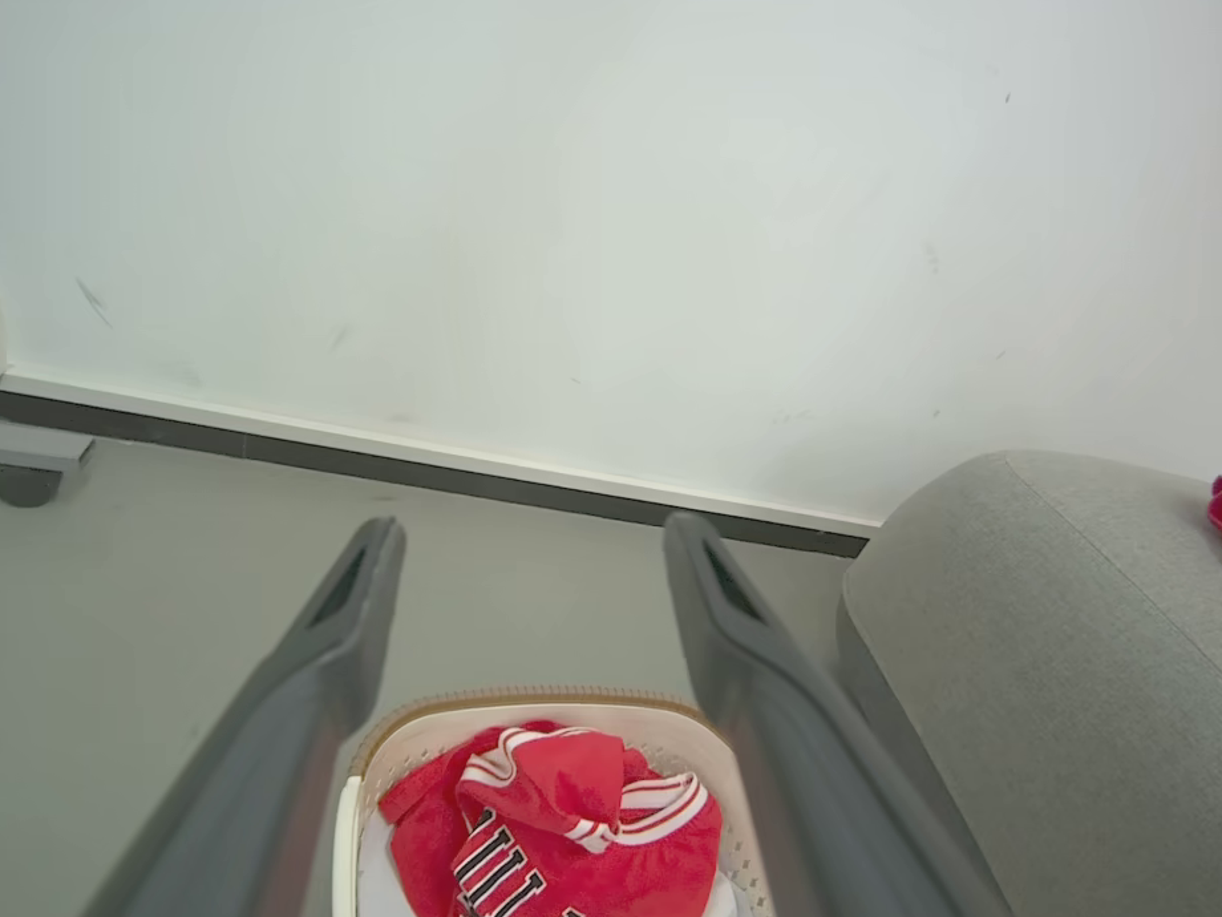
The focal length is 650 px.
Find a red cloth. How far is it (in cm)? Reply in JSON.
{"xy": [566, 816], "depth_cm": 38.0}
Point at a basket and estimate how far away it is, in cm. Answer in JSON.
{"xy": [650, 719], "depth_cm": 49.6}
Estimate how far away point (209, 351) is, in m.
0.74
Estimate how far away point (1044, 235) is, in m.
0.70
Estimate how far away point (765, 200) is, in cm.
66.6
